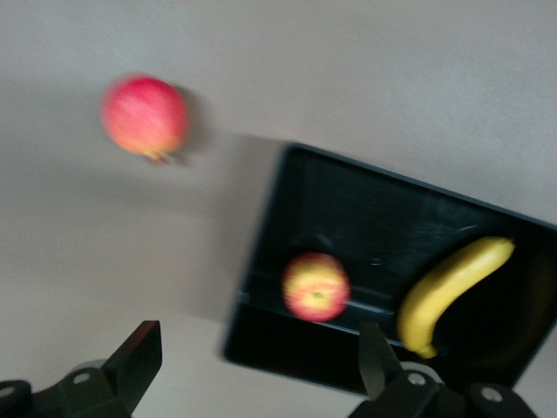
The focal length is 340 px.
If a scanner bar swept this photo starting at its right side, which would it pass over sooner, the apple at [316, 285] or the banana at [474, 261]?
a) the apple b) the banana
b
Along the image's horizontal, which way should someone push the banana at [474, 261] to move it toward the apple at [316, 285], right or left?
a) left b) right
a
